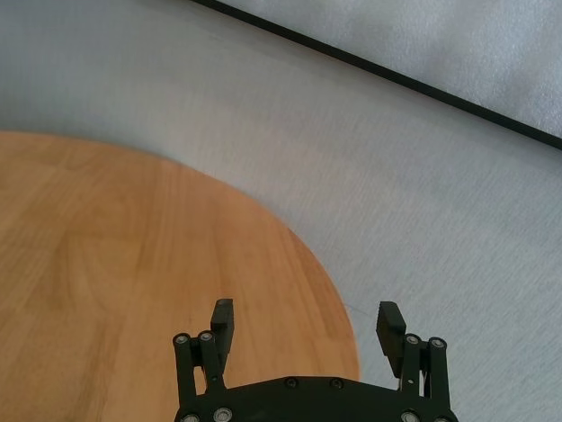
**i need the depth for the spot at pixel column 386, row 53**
about 0.433 metres

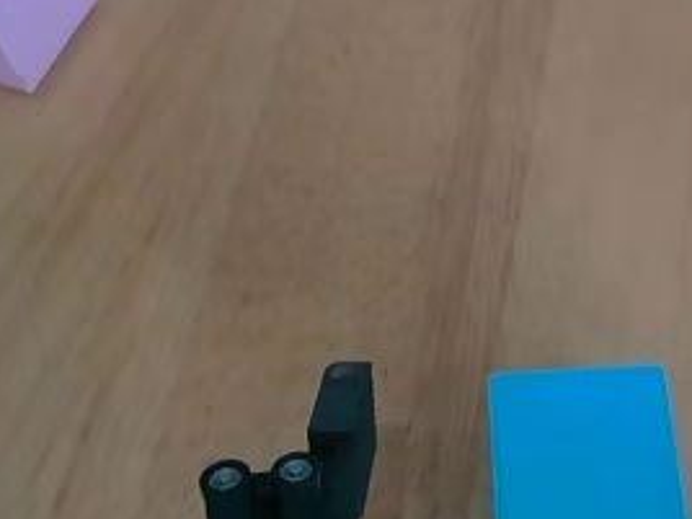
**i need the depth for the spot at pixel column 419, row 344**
about 0.209 metres

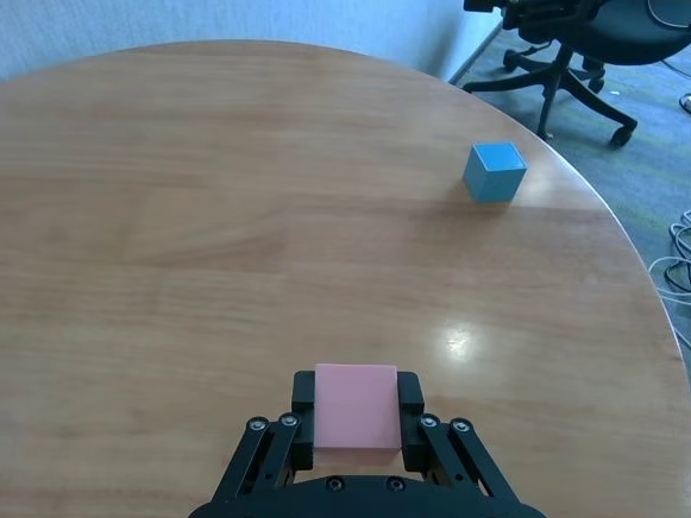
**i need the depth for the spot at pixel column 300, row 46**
about 0.485 metres

